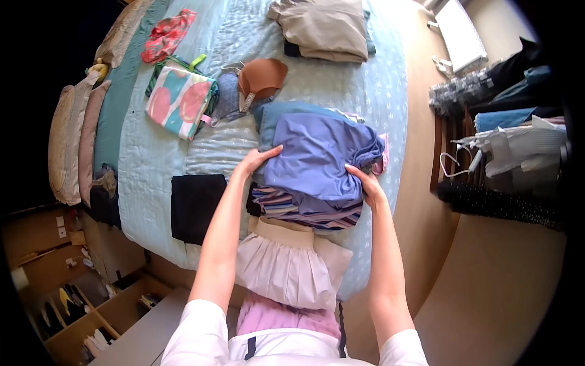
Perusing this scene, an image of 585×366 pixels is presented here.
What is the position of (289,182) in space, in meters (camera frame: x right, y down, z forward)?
(0.010, -0.012, 0.416)

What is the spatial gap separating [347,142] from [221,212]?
33.5cm

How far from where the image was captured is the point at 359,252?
0.535m

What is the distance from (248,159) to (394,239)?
381 mm

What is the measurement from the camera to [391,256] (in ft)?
1.045

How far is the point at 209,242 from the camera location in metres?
0.311

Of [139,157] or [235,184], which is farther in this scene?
[139,157]

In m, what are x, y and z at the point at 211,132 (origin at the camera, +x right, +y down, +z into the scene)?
(-0.240, -0.181, 0.566)

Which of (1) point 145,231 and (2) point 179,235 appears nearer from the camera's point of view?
(2) point 179,235

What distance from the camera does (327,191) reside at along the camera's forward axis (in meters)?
0.420

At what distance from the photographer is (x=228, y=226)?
346 mm

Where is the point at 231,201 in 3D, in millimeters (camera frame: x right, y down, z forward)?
(-111, 29, 381)

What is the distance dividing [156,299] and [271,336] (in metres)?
1.489

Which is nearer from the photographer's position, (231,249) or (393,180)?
(231,249)

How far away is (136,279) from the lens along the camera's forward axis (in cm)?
127.9

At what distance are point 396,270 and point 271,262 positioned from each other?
1.097 feet

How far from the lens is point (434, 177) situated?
1030mm

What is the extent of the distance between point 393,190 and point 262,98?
50.0 centimetres

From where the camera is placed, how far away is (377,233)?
0.371 m

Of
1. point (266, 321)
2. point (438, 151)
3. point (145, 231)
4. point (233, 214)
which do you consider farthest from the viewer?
point (438, 151)

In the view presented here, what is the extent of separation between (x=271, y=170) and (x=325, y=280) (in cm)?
33.0

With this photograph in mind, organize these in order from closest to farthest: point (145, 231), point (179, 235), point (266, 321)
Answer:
point (266, 321) → point (179, 235) → point (145, 231)

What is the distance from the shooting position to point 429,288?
104.7cm
